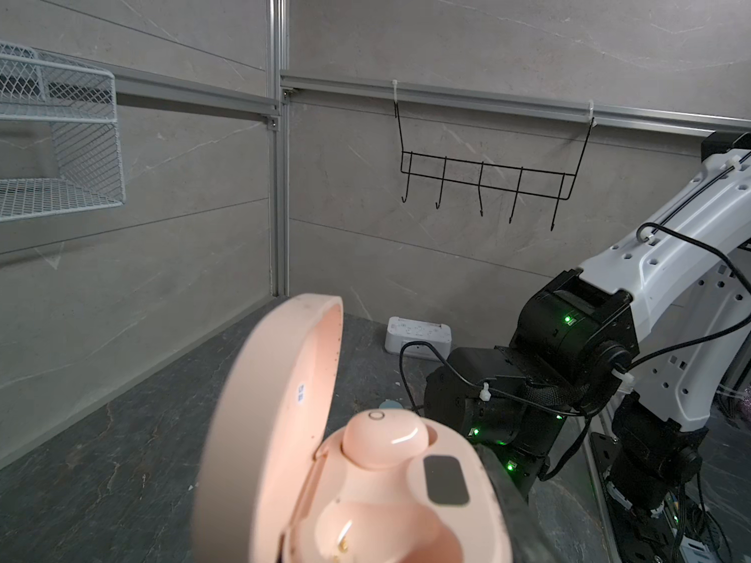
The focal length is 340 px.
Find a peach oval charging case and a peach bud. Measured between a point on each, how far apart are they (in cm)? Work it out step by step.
Peach oval charging case: pixel (374, 518), depth ≈ 6.6 cm
Peach bud: pixel (383, 441), depth ≈ 7.9 cm
Offset across the image ≈ 0.9 cm
Depth offset = 7.9 - 6.6 = 1.3 cm
Total distance = √(offset across the image² + depth offset²) = √(0.9² + 1.3²) = 1.6 cm
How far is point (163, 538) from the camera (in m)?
0.351
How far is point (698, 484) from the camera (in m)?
0.484
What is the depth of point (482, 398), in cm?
23.3
